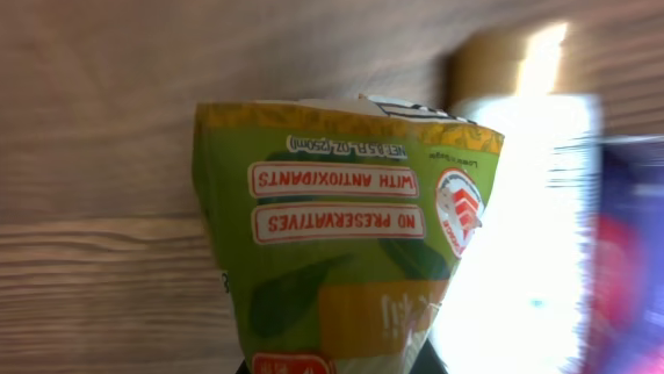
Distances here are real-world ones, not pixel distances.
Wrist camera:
The estimated distance from the spot at pixel (187, 174) to the spot at pixel (223, 139) is 12.6 centimeters.
The spot at pixel (527, 48) has a depth from the camera of 17.7 centimeters.
Going straight from the spot at pixel (19, 189) to the spot at pixel (348, 34) covers 17.8 centimeters.
In camera coordinates, the spot at pixel (187, 174) has a depth of 18.4 centimeters.
The distance of the spot at pixel (158, 344) from the spot at pixel (527, 48) is about 23.8 centimeters.
The distance between the lens and the spot at pixel (99, 156) is 18.3 centimeters.
Relative to the camera, the spot at pixel (158, 344) sits at a depth of 19.8 centimeters.
